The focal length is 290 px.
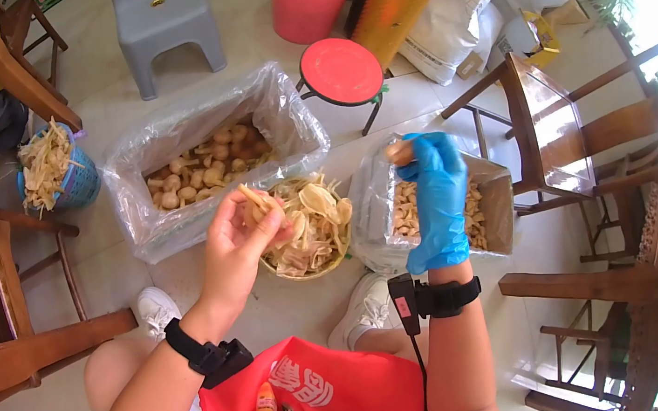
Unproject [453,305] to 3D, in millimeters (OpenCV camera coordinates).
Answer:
(129, 100, 260)

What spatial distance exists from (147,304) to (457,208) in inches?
29.07

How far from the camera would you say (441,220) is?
0.870ft

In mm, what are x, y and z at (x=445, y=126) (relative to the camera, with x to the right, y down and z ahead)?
(481, -321, 1071)

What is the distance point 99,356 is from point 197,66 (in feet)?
3.031

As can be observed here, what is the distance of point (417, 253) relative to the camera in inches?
11.00

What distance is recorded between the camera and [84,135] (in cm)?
54.6

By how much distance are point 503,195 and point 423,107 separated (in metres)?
0.468

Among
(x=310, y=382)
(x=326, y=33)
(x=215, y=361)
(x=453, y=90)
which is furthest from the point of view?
(x=453, y=90)

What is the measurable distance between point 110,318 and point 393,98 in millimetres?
1125

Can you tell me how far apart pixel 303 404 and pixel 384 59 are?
92.7 cm

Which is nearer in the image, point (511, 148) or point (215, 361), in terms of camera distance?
point (215, 361)

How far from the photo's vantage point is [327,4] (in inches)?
29.13

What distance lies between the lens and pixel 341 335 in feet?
2.325

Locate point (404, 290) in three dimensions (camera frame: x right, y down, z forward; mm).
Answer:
(85, 93, 301)

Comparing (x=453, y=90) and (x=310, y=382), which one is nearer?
(x=310, y=382)

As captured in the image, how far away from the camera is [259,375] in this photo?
0.428m

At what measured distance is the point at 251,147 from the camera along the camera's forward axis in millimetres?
777

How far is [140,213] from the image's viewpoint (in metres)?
0.482

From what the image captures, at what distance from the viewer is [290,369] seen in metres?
0.480

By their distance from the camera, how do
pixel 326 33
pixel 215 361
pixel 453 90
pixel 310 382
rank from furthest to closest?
pixel 453 90
pixel 326 33
pixel 310 382
pixel 215 361

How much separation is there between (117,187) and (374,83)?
658mm

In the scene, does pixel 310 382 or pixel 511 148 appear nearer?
pixel 310 382
